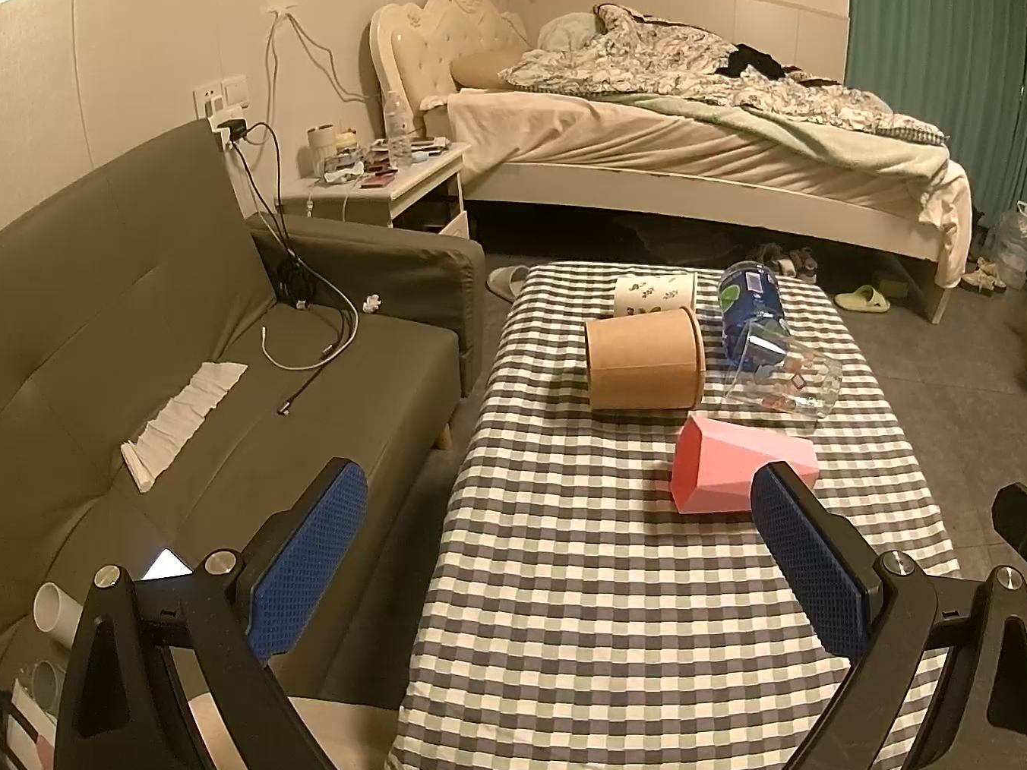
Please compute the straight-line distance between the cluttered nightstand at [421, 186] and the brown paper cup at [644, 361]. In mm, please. approx. 987 mm
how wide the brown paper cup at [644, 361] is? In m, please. approx. 0.089 m
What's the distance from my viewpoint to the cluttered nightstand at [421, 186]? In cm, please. approx. 114.5 cm
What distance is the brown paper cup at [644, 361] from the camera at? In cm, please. approx. 34.7 cm
